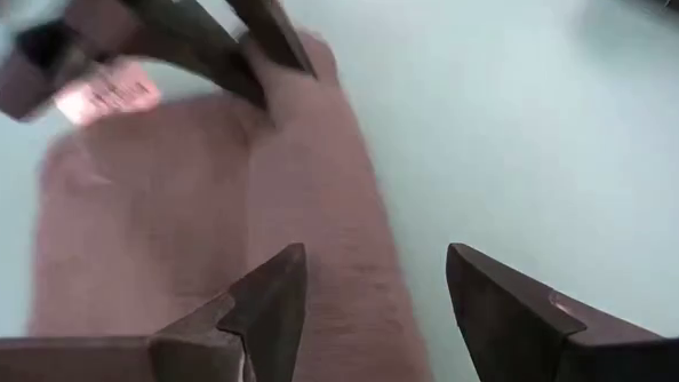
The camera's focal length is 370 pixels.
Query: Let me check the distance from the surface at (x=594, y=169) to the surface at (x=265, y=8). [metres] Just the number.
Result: 0.188
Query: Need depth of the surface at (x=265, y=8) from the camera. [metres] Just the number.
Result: 0.172
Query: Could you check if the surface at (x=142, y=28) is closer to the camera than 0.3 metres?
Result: yes
